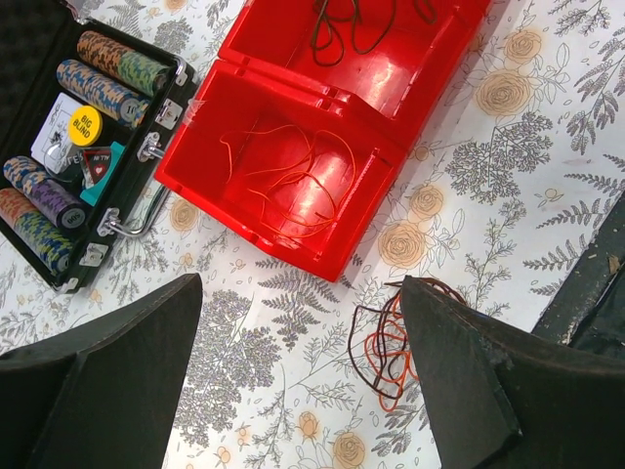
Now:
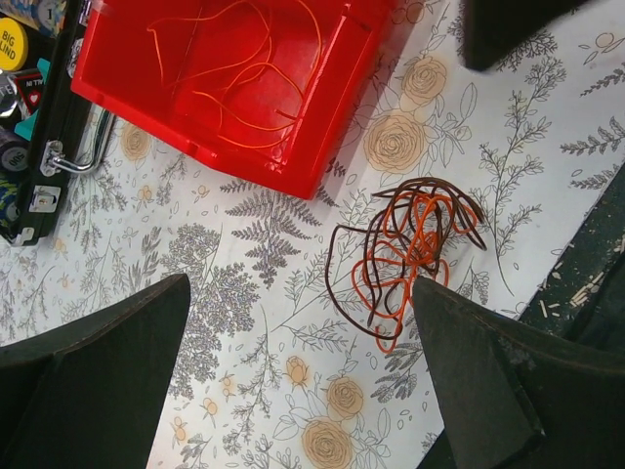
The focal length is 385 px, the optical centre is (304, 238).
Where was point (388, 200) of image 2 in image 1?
[396, 289]
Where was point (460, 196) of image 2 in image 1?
[450, 292]
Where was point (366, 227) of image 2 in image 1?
[378, 307]
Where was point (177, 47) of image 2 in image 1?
[234, 150]
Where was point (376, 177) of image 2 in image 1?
[386, 269]
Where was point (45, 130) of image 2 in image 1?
[108, 199]
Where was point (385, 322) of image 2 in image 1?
[387, 386]
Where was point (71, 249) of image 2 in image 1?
[107, 300]
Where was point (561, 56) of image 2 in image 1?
[522, 199]
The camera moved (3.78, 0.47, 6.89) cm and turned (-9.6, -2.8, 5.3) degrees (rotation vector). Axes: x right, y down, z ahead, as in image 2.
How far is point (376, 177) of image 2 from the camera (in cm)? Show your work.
Same point in image 1: (386, 269)
Lens distortion: small
Corrected for the turn = (386, 269) rotated by (9.6, 2.8, -5.3) degrees = (406, 196)
Shift in x = 406 - 376 = 30 px
Pixels from centre = 406 - 304 = 102 px
Depth = (focal length * move right - pixels from centre * move ahead) / shift = (385 * 3.78 - 102 * 6.89) / 30 = (1455.3 - 702.78) / 30 = 752.52 / 30 = 25.1 cm
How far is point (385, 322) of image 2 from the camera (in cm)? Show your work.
Same point in image 1: (387, 386)
Lens distortion: small
Corrected for the turn = (387, 386) rotated by (9.6, 2.8, -5.3) degrees = (413, 309)
Shift in x = 413 - 385 = 28 px
Pixels from centre = 413 - 304 = 109 px
Depth = (focal length * move right - pixels from centre * move ahead) / shift = (385 * 3.78 - 109 * 6.89) / 28 = (1455.3 - 751.01) / 28 = 704.29 / 28 = 25.2 cm
